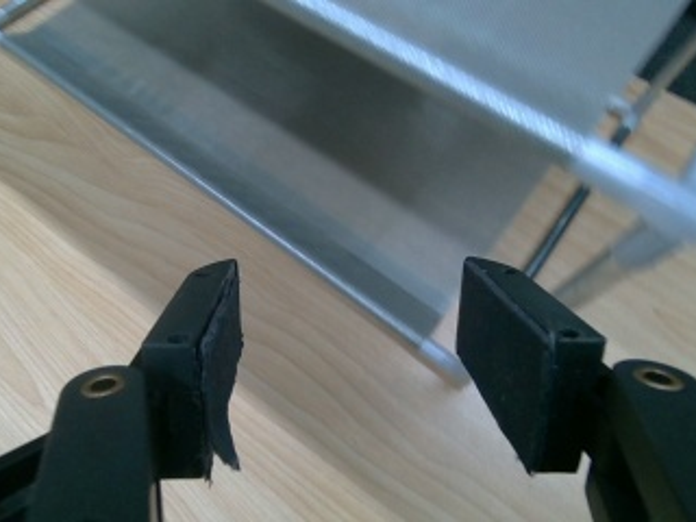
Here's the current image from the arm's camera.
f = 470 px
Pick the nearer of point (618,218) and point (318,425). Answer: point (318,425)
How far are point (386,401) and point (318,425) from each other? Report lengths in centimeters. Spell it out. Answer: four centimetres
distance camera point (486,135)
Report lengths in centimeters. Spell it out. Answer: thirty-seven centimetres
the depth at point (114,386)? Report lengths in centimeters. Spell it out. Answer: six centimetres
